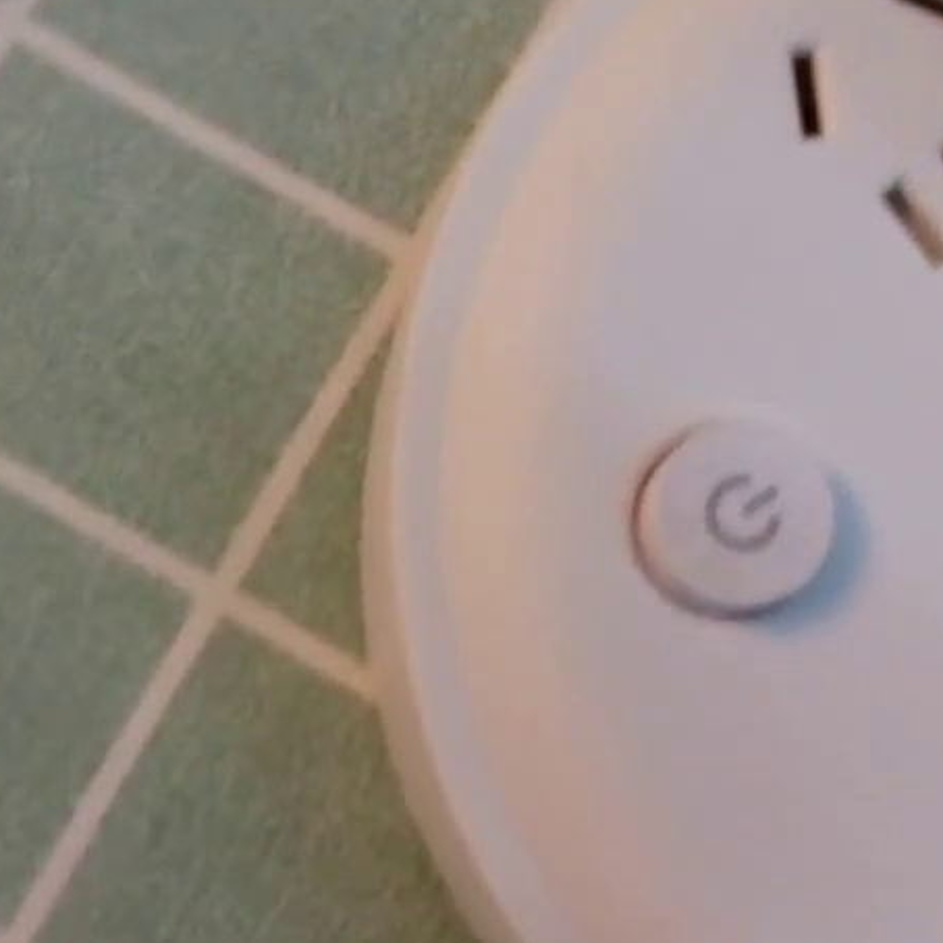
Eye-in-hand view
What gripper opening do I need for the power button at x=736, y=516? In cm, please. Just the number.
1.5

